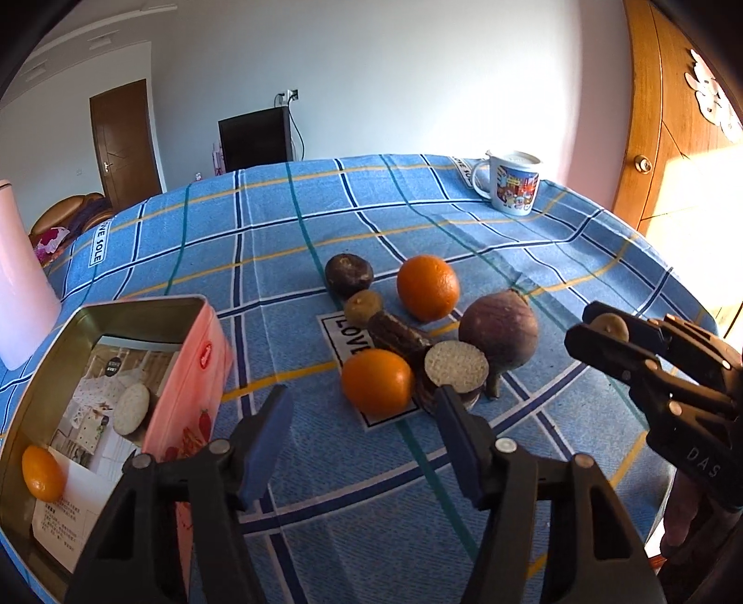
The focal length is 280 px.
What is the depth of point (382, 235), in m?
0.309
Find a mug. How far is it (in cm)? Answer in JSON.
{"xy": [514, 173], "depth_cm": 34.4}
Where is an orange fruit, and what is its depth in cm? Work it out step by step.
Pixel: (426, 282)
Endpoints: (413, 256), (443, 317)
Size in the image = √((443 − 413)² + (317 − 256)²) = 68 px
True size ≈ 4.6 cm
Depth = focal length × true size ÷ size in the image = 280 × 4.6 ÷ 68 = 18.9 cm
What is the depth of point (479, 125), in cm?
89.6
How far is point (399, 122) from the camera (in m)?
1.090
